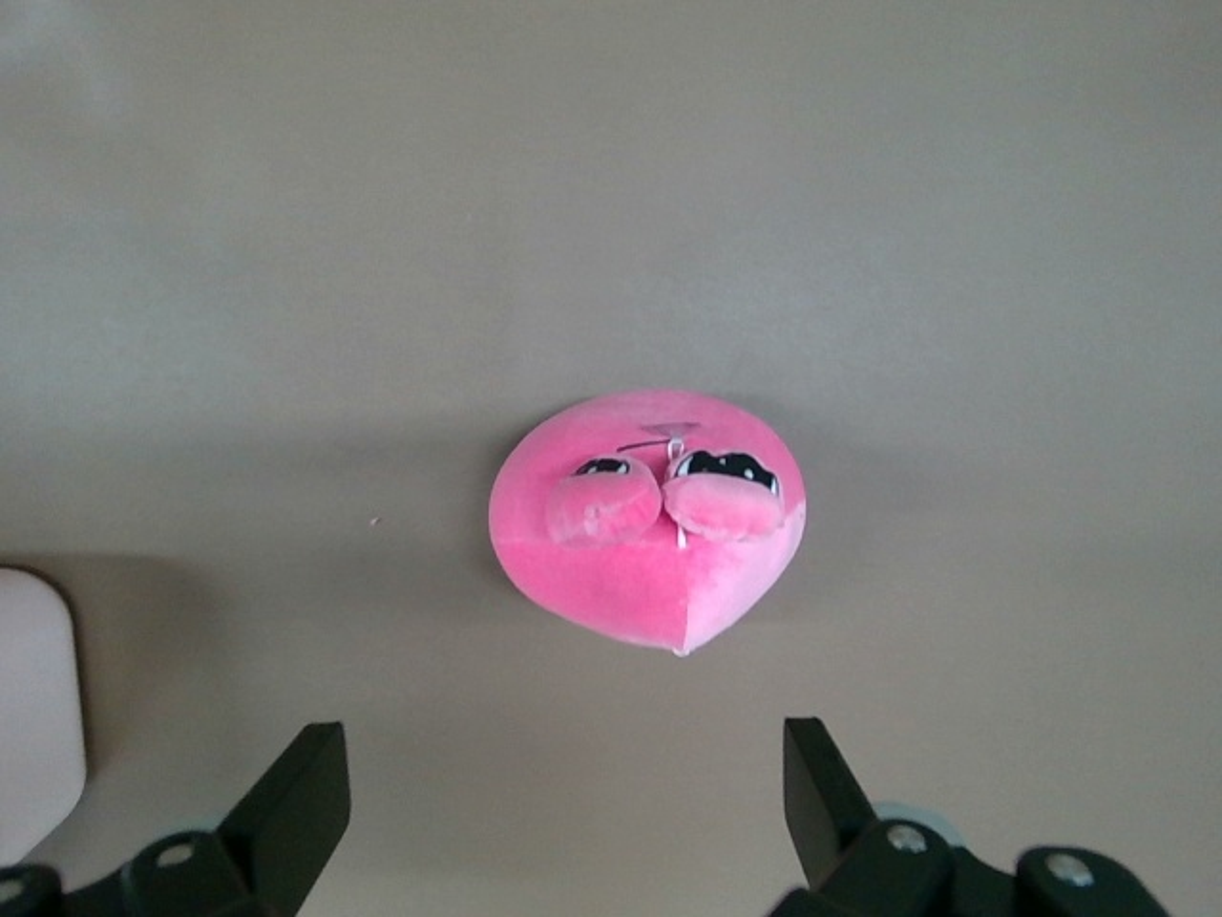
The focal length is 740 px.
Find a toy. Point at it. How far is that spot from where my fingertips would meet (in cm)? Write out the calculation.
Where the fingertips would meet: pixel (566, 730), depth ≈ 16.4 cm
Toy: pixel (646, 511), depth ≈ 32.6 cm
Ahead = object depth − fingertip depth = 32.6 − 16.4 = 16.2 cm
Right of the fingertips ≈ 2.4 cm
Down from the fingertips ≈ -3.8 cm
Distance = √(ahead² + right² + down²) = √(16.2² + 2.4² + (-3.8)²) = 16.8 cm
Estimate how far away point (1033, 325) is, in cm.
49.0
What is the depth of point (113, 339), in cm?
50.4
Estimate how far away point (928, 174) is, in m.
0.48
